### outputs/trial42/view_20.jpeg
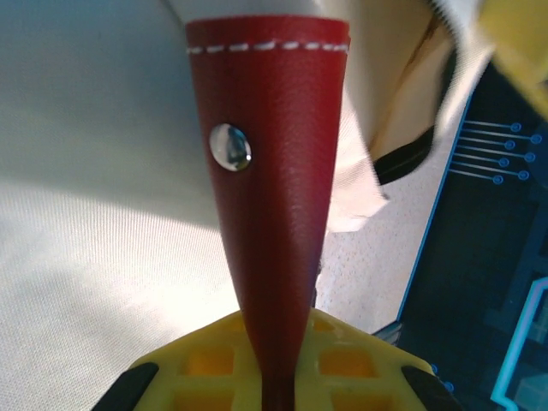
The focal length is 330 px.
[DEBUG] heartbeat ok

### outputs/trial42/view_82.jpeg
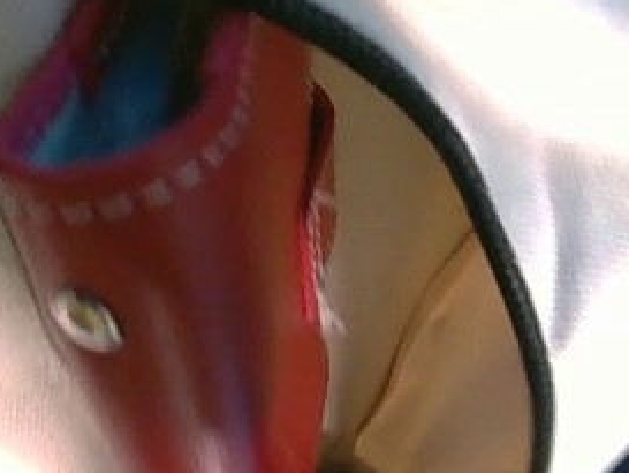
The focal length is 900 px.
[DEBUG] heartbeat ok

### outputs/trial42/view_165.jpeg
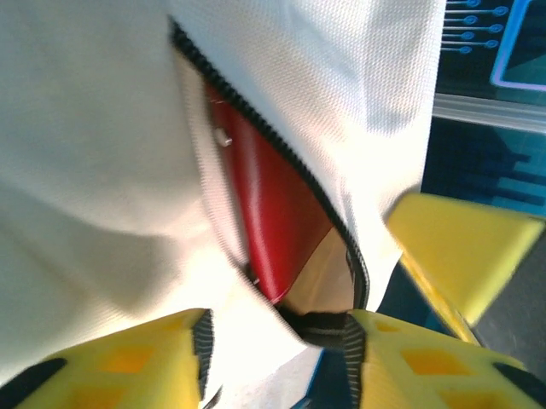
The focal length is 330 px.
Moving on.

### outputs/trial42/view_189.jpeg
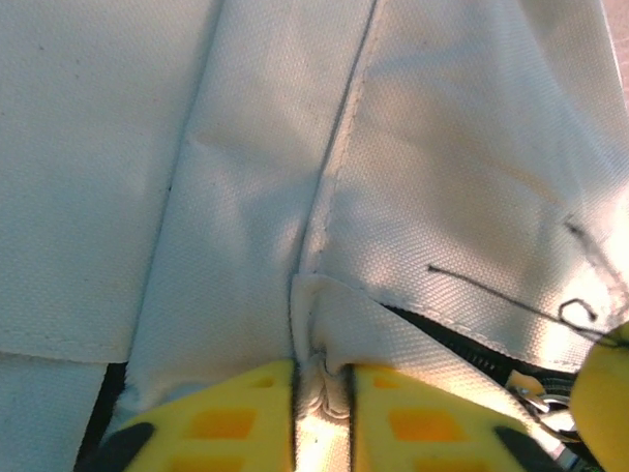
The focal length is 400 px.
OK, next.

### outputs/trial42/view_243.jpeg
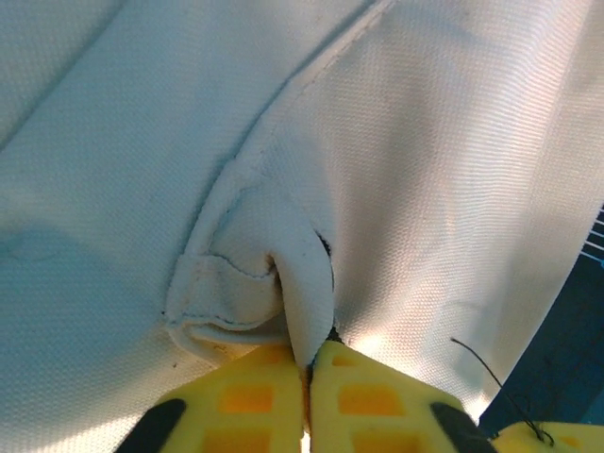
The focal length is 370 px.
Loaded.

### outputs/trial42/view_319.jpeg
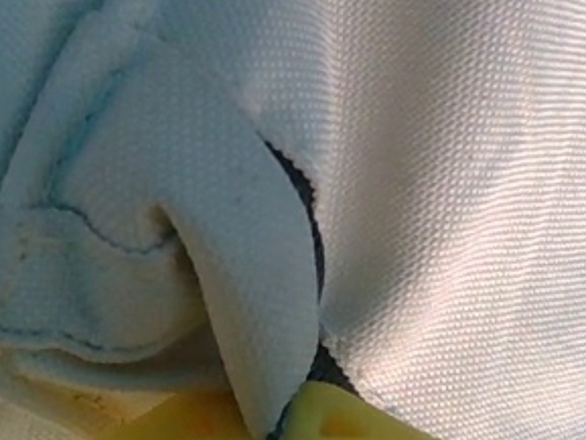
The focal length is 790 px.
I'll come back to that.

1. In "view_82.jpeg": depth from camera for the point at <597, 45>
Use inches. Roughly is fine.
~4 inches
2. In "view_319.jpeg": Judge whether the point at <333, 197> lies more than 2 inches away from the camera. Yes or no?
Yes
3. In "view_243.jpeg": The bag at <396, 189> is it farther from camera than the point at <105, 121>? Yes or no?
Yes
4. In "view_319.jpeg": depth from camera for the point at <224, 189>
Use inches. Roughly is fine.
~3 inches
